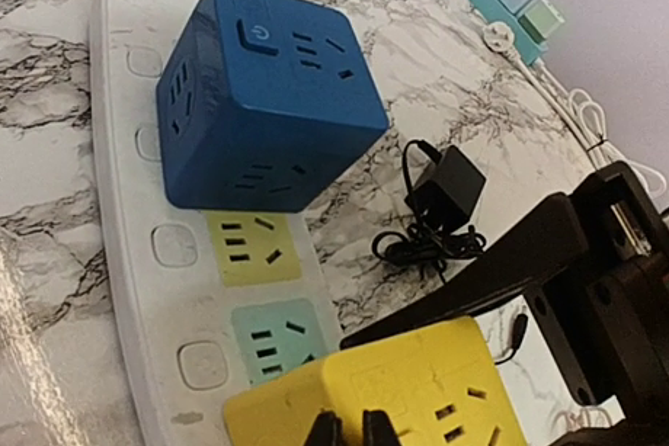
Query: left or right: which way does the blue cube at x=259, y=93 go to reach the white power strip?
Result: left
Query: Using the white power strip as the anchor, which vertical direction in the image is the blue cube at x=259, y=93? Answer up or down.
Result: up
